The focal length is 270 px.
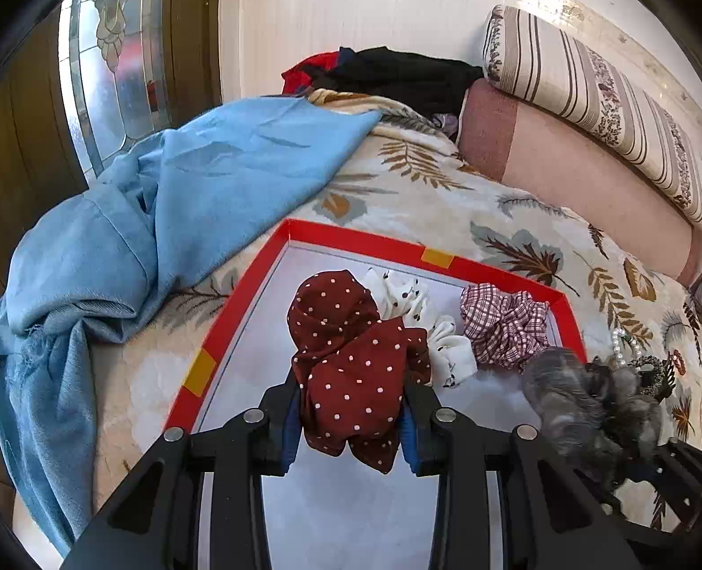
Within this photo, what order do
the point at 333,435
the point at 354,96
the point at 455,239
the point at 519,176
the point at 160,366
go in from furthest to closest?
the point at 354,96
the point at 519,176
the point at 455,239
the point at 160,366
the point at 333,435

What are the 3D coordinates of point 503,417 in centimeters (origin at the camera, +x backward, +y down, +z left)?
(-14.7, 8.8, -10.2)

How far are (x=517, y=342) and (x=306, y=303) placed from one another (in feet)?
0.457

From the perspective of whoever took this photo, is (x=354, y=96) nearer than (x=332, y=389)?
No

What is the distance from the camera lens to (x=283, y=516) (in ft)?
0.327

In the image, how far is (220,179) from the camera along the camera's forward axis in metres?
0.276

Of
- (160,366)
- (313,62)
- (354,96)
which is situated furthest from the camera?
(313,62)

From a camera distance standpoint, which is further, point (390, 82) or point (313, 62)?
point (313, 62)

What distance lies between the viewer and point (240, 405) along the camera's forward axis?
0.138 metres

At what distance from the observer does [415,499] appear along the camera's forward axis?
0.111m

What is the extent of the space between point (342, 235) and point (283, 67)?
920 mm

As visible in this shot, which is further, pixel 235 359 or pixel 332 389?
pixel 235 359

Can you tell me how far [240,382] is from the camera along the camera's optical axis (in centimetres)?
14.7

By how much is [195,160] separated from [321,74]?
1.591 feet

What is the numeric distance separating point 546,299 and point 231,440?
262 mm

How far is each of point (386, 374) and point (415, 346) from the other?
0.029 metres

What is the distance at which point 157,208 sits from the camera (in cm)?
20.0

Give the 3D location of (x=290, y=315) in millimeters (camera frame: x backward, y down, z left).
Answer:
(-107, 12, 24)

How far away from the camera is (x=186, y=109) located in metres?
0.680

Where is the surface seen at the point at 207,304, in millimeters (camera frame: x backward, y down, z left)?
(-189, 14, 110)

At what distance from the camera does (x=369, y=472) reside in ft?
0.398

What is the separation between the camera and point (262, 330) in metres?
0.173

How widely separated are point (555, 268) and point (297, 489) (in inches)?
13.72
